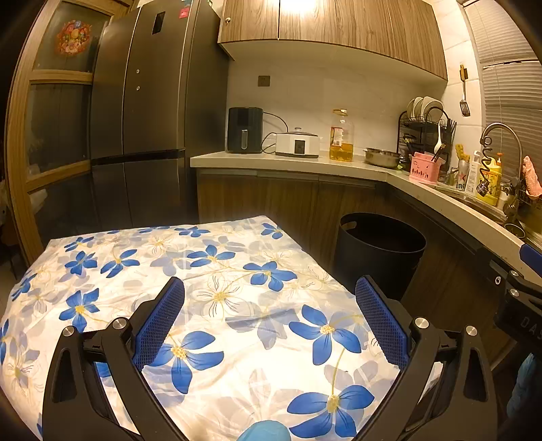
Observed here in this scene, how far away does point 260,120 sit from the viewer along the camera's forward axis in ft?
4.046

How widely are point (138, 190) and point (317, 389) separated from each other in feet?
3.648

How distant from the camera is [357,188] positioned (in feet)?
3.115

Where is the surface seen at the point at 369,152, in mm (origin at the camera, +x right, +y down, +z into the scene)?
(653, -453, 1209)

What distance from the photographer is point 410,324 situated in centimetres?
6.4

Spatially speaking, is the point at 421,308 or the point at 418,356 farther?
the point at 421,308

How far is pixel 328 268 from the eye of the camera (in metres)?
1.131

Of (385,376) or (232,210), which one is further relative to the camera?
(232,210)

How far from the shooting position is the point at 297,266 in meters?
0.438

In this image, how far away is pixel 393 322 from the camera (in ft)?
0.223

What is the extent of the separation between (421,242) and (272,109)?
130.6cm

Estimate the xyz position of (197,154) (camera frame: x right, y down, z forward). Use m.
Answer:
(-0.387, -0.364, 1.043)

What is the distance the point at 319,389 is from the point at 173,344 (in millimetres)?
192

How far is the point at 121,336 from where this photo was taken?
0.055m

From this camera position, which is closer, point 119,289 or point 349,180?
point 119,289

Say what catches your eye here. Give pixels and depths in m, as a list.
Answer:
- floral tablecloth (216,299): 0.311 m
- oil bottle (341,135): 1.160 m
- air fryer (244,131): 1.161 m
- cooker (298,144): 1.117 m
- tall dark fridge (152,118): 0.786 m

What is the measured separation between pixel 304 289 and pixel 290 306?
0.052 meters

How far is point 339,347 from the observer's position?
238 mm
